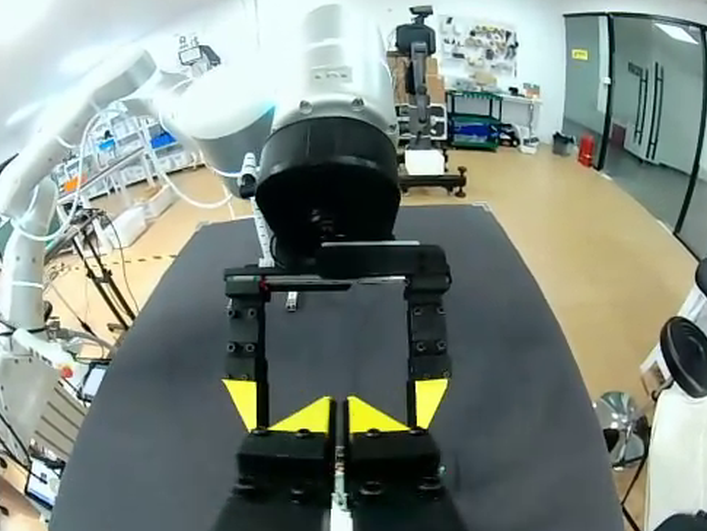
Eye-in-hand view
**Is it the spot at pixel (x=362, y=248) or the spot at pixel (x=532, y=242) that's farther from the camera?**
the spot at pixel (x=532, y=242)

**Camera-to-spot at pixel (x=440, y=302) range? A rough figure will do.**
approximately 17 centimetres

**Looking at this photo, what's the depth of the spot at pixel (x=515, y=489)? A rough figure will do.**
approximately 20 centimetres

